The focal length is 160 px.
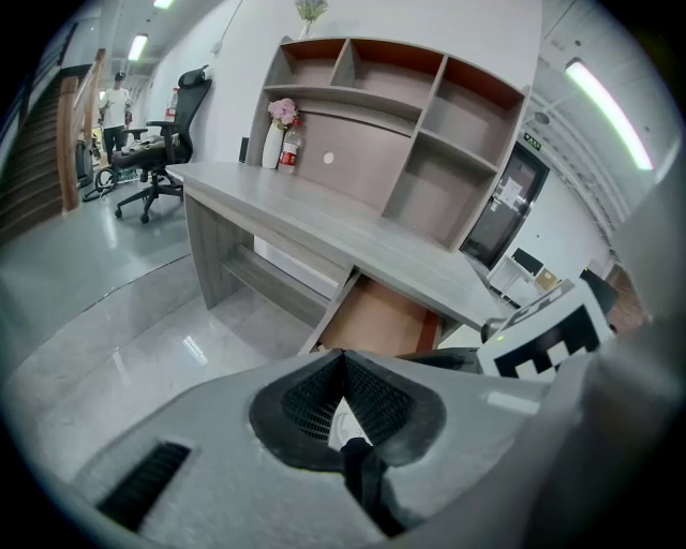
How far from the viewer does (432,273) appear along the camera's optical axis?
0.840 ft

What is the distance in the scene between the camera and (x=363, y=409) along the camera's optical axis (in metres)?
0.08

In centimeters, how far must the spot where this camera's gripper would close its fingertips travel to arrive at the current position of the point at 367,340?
19.0

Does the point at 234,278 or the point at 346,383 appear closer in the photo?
the point at 346,383

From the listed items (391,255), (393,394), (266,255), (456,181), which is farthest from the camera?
(266,255)

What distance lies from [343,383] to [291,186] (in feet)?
1.61

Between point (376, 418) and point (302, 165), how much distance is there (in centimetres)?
80.1

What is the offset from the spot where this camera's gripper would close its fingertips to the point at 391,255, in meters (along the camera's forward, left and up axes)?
(0.144, -0.071, 0.081)

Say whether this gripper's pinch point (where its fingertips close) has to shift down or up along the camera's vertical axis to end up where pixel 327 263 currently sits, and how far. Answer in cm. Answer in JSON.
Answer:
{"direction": "up", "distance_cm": 7.0}

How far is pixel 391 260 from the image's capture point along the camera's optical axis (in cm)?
24.0

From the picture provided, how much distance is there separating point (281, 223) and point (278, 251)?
28.14 inches

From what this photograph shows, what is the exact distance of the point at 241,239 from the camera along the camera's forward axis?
75.3cm

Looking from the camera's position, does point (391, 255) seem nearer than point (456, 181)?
Yes

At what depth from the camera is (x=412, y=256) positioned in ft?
0.93

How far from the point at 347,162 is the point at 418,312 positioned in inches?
22.85

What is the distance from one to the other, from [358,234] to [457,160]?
1.491ft

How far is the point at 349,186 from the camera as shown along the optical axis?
595mm

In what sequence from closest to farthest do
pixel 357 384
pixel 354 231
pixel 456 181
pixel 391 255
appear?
pixel 357 384, pixel 391 255, pixel 354 231, pixel 456 181

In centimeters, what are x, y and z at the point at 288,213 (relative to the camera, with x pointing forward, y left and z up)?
(25.1, 8.9, 9.7)

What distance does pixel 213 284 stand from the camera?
706mm

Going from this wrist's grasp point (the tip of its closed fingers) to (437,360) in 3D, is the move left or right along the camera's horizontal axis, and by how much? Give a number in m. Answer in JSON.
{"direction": "right", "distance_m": 0.089}

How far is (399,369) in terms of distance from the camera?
2.69 inches

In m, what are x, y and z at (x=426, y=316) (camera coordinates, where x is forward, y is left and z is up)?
(0.308, -0.173, -0.092)

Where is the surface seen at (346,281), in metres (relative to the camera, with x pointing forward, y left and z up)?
(0.280, -0.007, -0.015)

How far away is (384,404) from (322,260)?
243 millimetres

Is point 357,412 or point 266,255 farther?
point 266,255

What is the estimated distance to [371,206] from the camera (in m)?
0.55
